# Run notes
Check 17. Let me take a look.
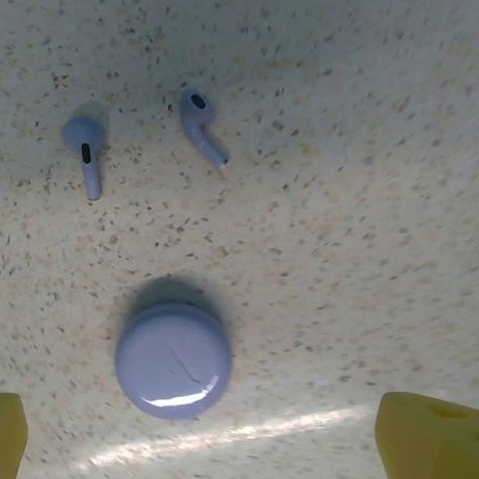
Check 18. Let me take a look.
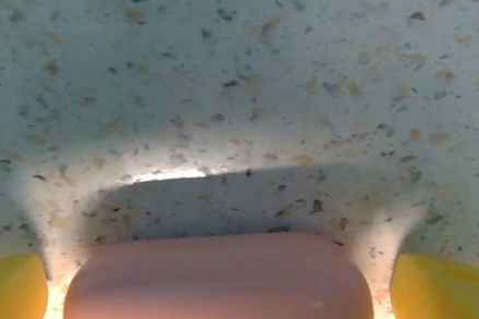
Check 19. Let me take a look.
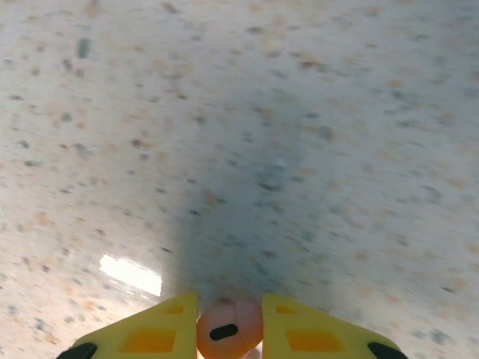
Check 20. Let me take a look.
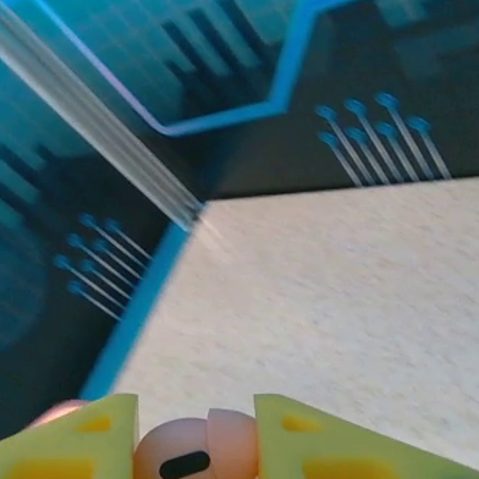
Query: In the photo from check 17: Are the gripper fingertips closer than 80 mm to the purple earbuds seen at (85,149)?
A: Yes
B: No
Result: B: No
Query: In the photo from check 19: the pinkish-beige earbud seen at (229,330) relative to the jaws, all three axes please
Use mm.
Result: Left: 0 mm / down: 0 mm / back: 7 mm
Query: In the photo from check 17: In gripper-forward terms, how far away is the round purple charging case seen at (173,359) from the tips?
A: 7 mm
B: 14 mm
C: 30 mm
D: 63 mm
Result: D: 63 mm
